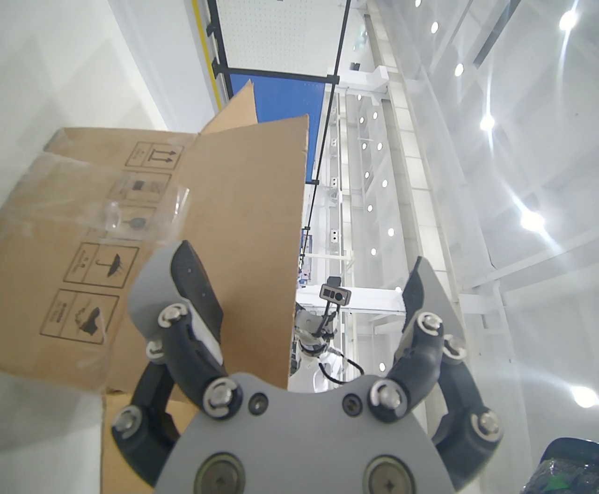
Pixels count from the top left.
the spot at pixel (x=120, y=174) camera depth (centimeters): 19.9
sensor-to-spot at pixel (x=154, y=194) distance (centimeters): 19.3
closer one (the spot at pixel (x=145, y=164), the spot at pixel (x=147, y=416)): spot at pixel (x=147, y=416)
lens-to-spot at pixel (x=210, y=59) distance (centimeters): 187.9
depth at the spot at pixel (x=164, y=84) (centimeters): 133.4
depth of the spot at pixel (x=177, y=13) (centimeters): 132.5
